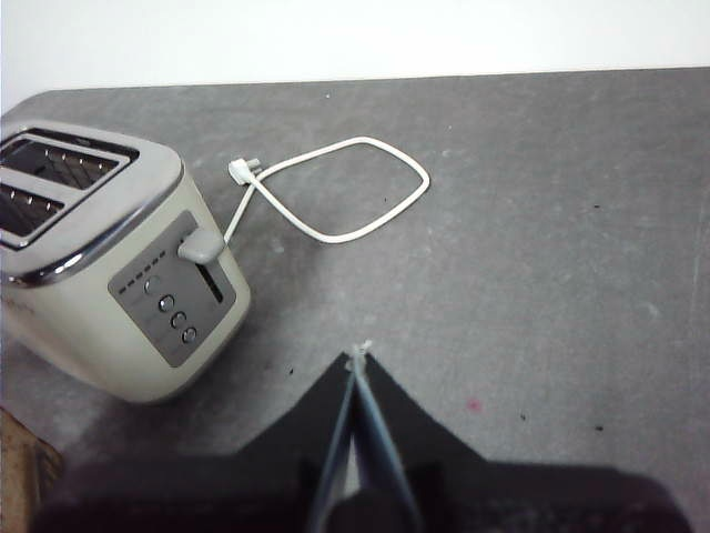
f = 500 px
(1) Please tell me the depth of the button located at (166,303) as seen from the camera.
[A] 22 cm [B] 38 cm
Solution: B
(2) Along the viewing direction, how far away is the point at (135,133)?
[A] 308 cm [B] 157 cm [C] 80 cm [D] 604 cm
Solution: C
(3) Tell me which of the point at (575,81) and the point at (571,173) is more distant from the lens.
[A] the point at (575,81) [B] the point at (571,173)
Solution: A
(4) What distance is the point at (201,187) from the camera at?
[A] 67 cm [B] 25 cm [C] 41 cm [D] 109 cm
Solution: A
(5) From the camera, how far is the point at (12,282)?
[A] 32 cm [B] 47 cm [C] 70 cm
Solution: A
